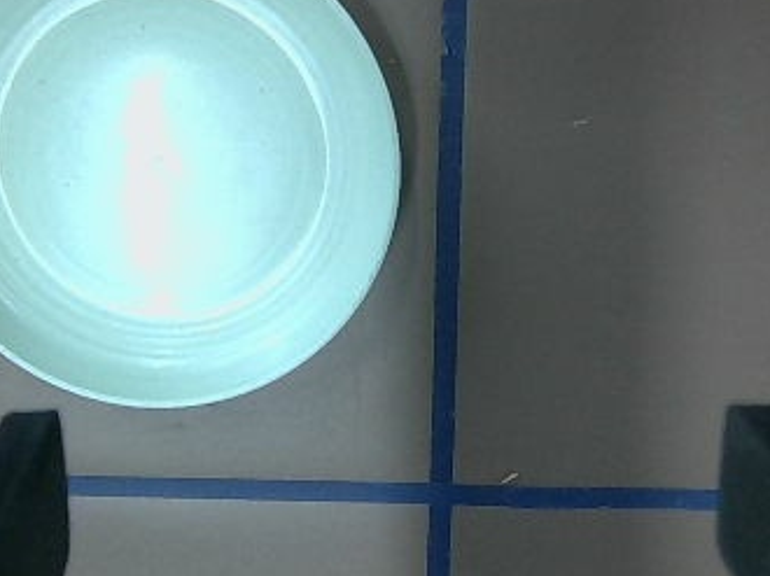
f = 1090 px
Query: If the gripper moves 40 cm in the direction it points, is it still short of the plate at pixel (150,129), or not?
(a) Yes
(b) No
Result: b
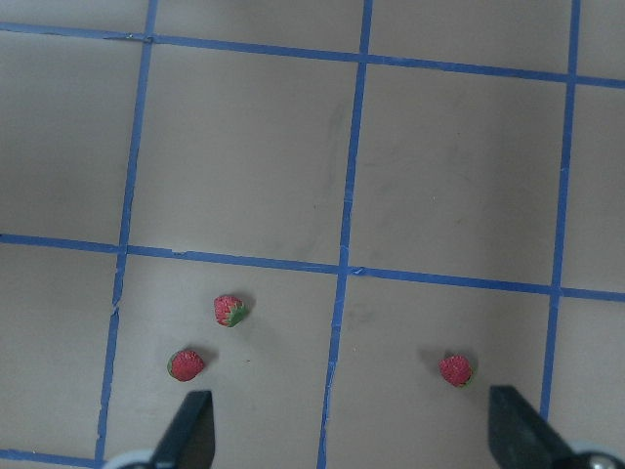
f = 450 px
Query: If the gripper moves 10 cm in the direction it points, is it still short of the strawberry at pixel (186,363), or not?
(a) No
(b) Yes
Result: b
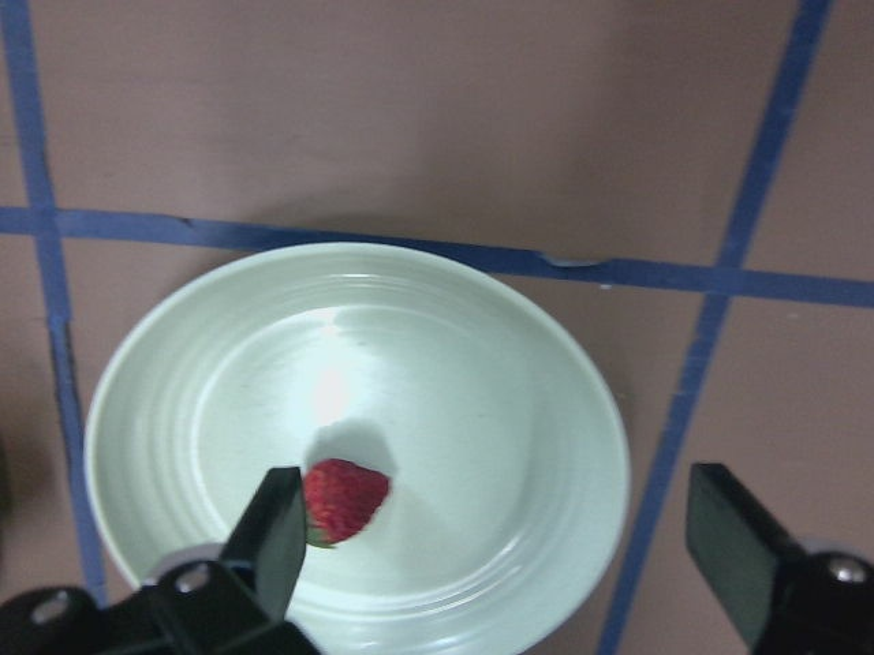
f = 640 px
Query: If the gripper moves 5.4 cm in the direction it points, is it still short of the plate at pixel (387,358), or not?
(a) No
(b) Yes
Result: b
